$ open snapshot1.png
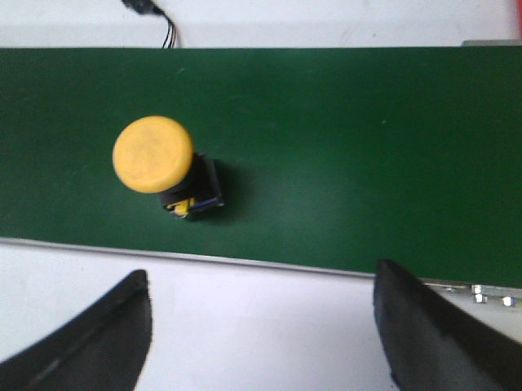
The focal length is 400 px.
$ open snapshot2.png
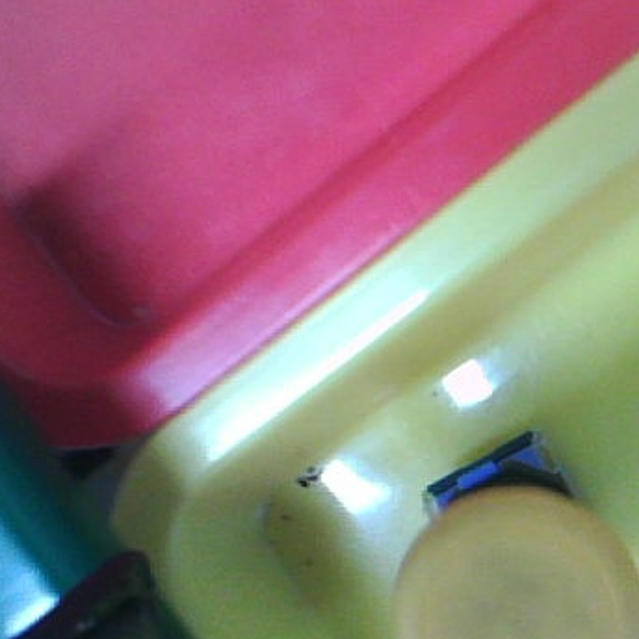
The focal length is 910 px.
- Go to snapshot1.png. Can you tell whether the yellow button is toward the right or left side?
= left
